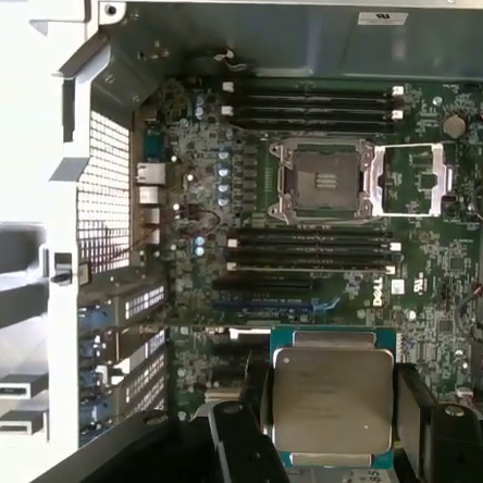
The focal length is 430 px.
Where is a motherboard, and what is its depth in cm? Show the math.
Position in the image: (321, 199)
Edge pixels: (162, 247), (479, 238)
Span in the image = √((479 − 162)² + (247 − 238)²) = 317 px
True span ≈ 28.9 cm
Distance = focal length × true span / span in the image = 430 × 28.9 / 317 = 39.2 cm
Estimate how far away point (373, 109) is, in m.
0.382
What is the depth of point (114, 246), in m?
0.320
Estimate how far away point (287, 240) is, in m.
0.388
